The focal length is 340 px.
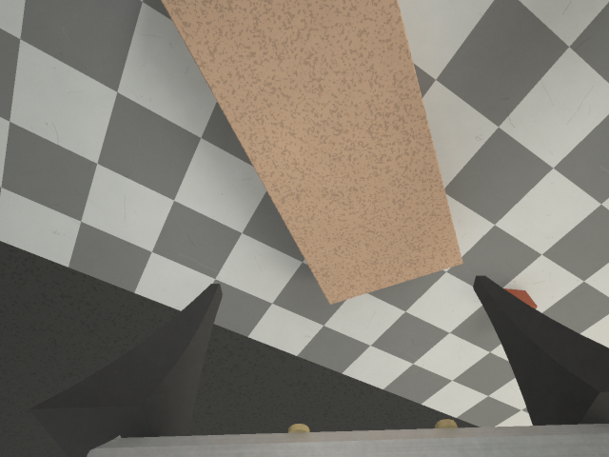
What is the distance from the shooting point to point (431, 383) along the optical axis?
386mm

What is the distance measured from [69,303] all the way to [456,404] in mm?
1341

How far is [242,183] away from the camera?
0.861ft

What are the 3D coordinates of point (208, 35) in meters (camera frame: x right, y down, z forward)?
(-0.051, -0.105, 0.186)

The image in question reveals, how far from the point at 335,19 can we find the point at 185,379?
0.596 feet

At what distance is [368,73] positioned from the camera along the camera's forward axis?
0.626 feet

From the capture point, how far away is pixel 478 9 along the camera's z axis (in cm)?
19.5

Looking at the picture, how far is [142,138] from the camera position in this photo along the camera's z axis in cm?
24.8

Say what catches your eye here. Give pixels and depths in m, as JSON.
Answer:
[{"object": "box", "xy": [330, 131], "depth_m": 0.209}]

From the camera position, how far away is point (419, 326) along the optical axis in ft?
1.105

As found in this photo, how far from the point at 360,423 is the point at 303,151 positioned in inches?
68.85

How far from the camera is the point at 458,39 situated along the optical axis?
0.669 ft

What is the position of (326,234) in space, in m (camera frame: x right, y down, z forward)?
(0.018, 0.005, 0.249)

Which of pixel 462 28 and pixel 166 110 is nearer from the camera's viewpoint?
pixel 462 28

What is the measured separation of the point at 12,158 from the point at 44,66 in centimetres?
7.9

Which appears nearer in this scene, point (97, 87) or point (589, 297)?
point (97, 87)

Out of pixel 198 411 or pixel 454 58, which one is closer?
pixel 454 58

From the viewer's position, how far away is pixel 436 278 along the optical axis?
30.4cm
